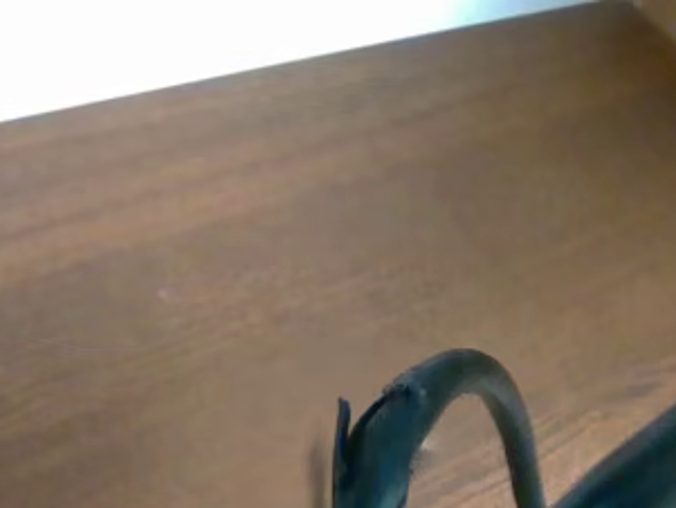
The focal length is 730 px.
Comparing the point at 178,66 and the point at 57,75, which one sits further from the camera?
the point at 178,66

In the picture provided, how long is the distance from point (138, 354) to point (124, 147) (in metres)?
0.190

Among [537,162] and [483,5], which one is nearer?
[537,162]

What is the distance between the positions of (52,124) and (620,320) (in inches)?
18.79

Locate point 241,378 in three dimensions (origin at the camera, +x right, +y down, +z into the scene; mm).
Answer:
(-63, 82, 478)

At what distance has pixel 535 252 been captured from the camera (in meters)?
0.610

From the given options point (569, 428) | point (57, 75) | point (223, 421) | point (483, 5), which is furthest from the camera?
point (483, 5)

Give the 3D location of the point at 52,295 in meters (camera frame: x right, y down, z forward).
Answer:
(-0.188, 0.028, 0.490)

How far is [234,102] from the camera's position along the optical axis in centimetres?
64.9

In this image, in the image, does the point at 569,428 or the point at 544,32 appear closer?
the point at 569,428

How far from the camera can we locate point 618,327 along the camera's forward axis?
0.577 metres

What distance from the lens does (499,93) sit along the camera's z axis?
743 mm

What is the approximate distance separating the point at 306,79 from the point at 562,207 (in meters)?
0.262

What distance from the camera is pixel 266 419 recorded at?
18.22 inches

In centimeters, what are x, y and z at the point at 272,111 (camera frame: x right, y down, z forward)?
(-5.6, -12.3, 65.1)

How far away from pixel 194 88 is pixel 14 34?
0.155 meters

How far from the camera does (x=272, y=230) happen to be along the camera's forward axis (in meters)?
0.566

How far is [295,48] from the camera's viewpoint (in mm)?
689

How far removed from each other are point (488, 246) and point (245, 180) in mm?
205

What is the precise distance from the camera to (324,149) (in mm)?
636

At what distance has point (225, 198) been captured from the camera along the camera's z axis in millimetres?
576

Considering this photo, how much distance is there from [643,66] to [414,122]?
33.5 cm

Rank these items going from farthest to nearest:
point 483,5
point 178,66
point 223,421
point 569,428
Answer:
point 483,5, point 178,66, point 569,428, point 223,421
